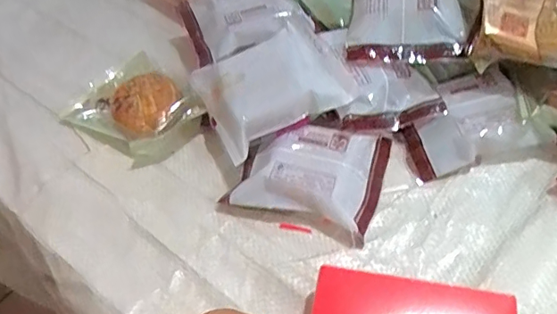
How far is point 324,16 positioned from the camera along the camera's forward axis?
1.663 feet

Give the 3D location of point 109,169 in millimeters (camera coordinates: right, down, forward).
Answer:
(-156, 12, 468)

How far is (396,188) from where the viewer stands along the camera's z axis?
43.5 centimetres

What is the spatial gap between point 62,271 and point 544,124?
414 mm

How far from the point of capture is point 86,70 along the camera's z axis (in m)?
0.591

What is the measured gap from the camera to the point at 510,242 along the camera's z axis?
1.307ft

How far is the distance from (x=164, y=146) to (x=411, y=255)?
0.242 m

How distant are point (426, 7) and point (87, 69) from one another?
15.11 inches

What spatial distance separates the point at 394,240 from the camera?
412 millimetres

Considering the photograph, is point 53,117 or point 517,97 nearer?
point 517,97

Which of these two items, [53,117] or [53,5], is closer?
[53,117]

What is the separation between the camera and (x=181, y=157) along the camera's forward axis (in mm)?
482

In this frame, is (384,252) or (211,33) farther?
(211,33)

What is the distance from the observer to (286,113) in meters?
0.432

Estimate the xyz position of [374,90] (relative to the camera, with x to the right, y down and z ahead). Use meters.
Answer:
(0.083, -0.057, 0.437)

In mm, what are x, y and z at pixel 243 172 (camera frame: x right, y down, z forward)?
(-32, 14, 456)

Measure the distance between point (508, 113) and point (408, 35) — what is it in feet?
0.352

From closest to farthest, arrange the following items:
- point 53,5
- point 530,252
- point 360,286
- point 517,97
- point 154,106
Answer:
1. point 360,286
2. point 530,252
3. point 517,97
4. point 154,106
5. point 53,5

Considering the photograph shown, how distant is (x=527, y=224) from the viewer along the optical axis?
404 millimetres

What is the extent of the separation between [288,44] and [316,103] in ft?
0.215

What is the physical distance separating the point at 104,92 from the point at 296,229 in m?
0.238

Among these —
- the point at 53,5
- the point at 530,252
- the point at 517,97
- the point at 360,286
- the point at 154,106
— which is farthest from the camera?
the point at 53,5

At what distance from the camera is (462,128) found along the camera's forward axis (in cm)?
42.7
